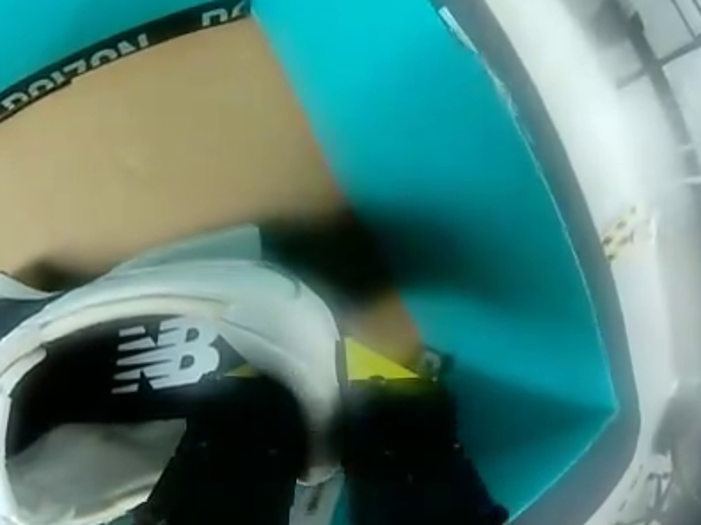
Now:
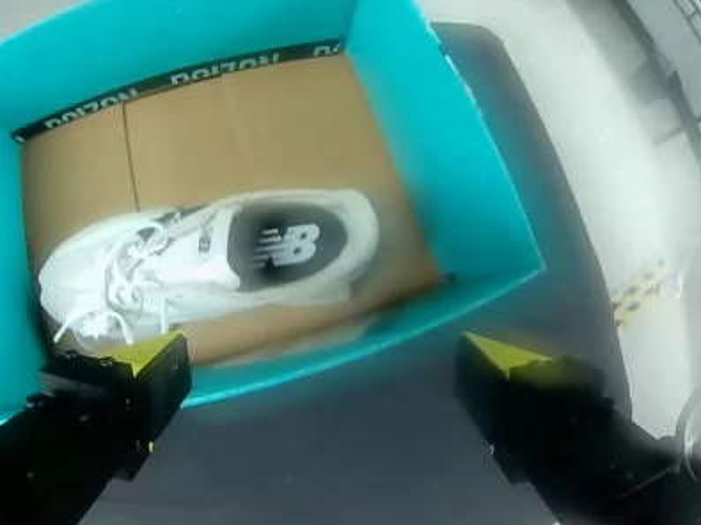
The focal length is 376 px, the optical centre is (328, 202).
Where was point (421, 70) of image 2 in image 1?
[384, 32]
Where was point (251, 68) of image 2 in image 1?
[110, 61]
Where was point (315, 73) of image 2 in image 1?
[204, 48]
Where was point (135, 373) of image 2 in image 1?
on the gripper
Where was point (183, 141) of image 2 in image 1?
[30, 191]
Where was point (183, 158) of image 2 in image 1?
[33, 219]
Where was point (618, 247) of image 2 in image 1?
[592, 196]
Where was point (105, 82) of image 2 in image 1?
out of view
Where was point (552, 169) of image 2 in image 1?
[562, 154]
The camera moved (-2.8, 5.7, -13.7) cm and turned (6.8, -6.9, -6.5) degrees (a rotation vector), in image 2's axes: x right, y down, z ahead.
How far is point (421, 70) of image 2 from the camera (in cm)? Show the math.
In image 1: (384, 32)
Lens distortion: too large to triangulate
Depth ≈ 27.0 cm
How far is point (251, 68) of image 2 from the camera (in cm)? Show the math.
In image 1: (110, 61)
Lens distortion: too large to triangulate
Depth ≈ 37.8 cm
